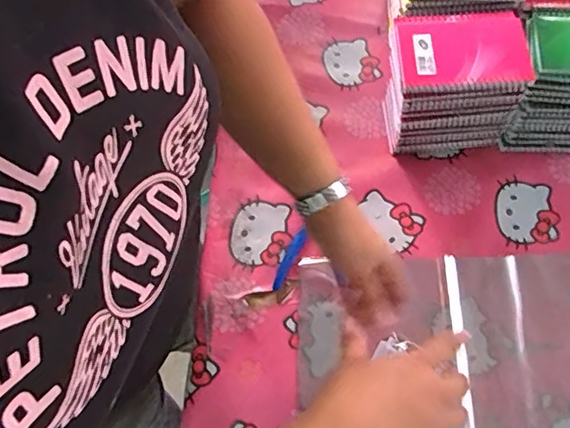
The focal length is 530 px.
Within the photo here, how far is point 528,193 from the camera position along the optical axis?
0.616m

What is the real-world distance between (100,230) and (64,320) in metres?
0.043

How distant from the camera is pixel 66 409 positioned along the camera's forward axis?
248mm

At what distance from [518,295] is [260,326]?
0.288 metres

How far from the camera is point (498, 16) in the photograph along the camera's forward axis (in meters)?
0.544

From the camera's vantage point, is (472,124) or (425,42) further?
(472,124)

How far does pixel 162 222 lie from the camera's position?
28.6 cm

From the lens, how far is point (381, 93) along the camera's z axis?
69.3 cm

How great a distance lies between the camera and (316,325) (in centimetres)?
58.3

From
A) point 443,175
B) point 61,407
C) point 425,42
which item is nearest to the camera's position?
point 61,407

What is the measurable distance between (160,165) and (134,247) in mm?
44

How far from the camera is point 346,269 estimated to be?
47.6cm

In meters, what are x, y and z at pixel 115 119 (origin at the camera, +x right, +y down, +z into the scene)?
(-0.078, -0.044, 0.254)

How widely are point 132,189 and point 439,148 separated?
1.510 ft

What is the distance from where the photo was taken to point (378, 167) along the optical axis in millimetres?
650

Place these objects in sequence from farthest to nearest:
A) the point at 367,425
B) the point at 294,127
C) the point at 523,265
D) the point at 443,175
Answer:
the point at 443,175 > the point at 523,265 > the point at 294,127 > the point at 367,425

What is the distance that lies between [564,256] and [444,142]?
0.626ft

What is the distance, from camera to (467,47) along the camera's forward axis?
0.523m

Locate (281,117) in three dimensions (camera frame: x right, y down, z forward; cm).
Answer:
(-0.1, -8.1, 44.4)

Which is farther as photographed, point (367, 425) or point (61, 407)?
point (367, 425)

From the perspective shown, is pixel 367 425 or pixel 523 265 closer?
pixel 367 425

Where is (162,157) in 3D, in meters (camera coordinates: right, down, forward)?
(-0.062, -0.030, 0.281)

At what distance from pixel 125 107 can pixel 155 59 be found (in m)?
0.032
